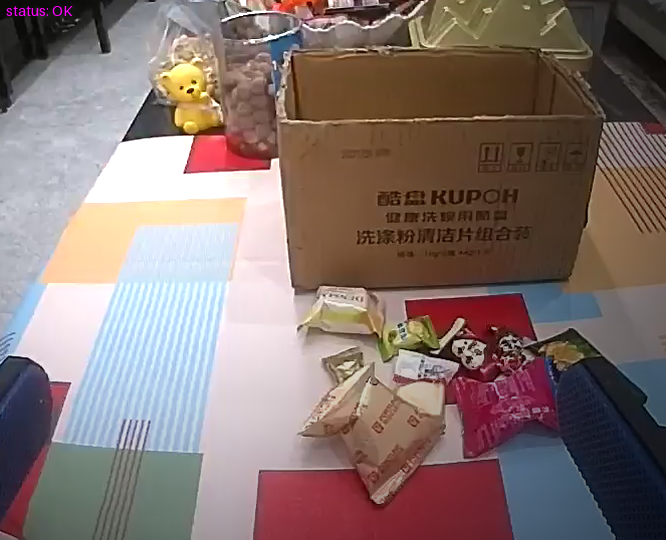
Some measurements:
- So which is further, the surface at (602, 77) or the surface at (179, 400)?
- the surface at (602, 77)
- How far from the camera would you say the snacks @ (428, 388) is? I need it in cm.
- 40.8 centimetres
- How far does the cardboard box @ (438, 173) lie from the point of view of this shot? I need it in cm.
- 41.6 centimetres
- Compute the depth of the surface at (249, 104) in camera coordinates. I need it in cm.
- 62.5 centimetres
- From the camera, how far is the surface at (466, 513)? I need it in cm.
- 34.6 centimetres
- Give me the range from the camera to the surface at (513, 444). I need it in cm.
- 38.0 centimetres
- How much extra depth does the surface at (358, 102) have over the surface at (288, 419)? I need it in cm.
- 12.8 centimetres
